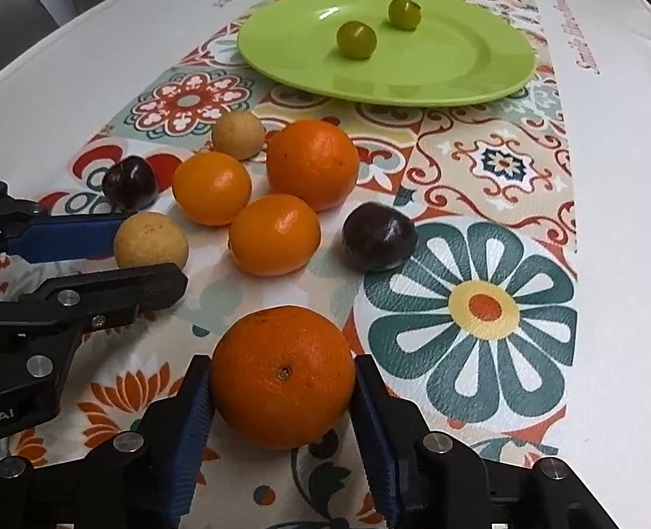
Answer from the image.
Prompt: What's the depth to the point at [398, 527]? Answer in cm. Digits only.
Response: 6.5

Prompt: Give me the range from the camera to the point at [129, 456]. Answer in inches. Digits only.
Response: 2.6

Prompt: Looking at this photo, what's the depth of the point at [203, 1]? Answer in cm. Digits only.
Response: 37.8

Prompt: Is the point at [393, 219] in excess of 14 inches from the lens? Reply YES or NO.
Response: NO

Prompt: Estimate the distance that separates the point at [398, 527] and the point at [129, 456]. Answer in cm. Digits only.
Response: 5.4

